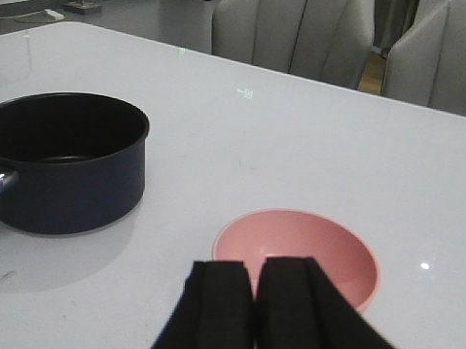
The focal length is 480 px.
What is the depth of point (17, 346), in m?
0.358
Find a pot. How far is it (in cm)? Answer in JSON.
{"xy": [61, 170], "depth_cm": 43.2}
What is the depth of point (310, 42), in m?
1.413
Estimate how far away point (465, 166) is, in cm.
69.2
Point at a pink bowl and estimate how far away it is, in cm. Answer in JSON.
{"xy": [260, 234], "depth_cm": 44.0}
